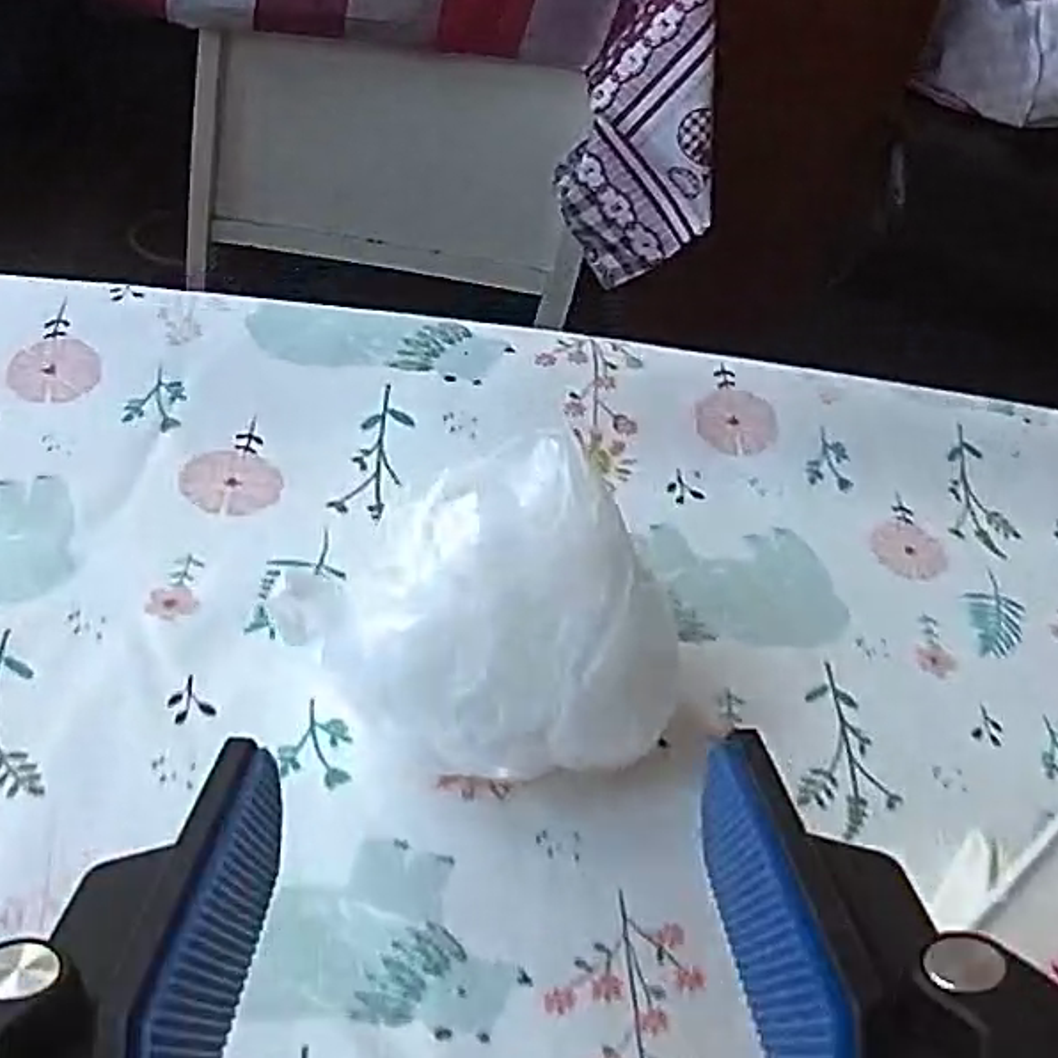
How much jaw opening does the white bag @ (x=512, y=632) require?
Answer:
Approximately 5.6 cm.
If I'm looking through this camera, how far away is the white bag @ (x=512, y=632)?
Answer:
18.2 cm from the camera.
